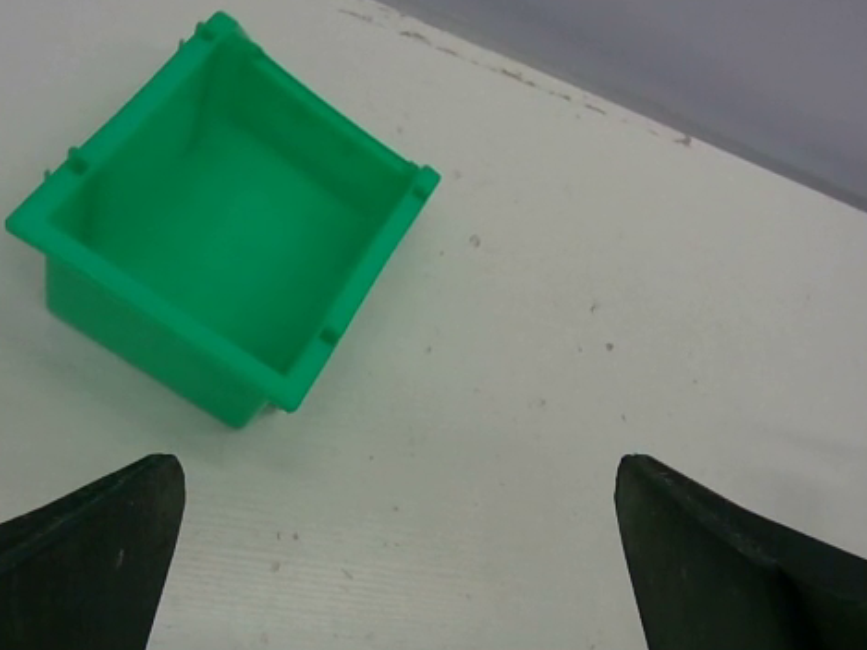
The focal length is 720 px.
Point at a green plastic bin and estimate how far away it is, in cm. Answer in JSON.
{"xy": [217, 235], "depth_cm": 36.9}
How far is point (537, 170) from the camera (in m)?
0.488
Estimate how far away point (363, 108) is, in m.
0.441
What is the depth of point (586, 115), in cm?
53.1
